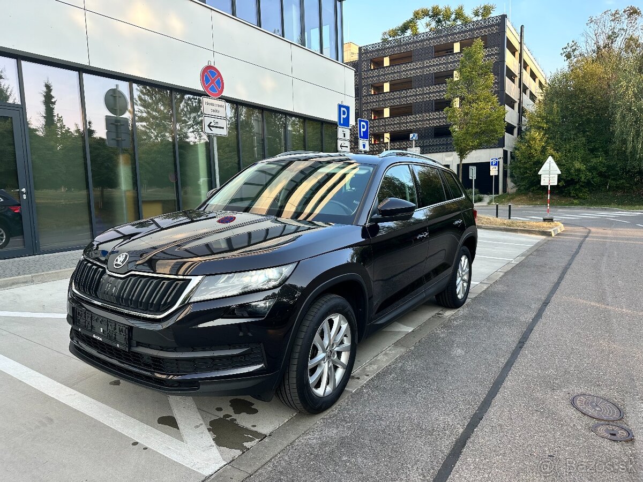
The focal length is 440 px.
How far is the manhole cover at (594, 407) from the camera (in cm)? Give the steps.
Endpoints: (571, 397), (622, 417)
True span ≈ 38.0 cm
Span in the image = √((622 - 571)² + (417 - 397)²) = 55 px
Distance = focal length · true span / span in the image = 440 · 38.0 / 55 = 304.0 cm
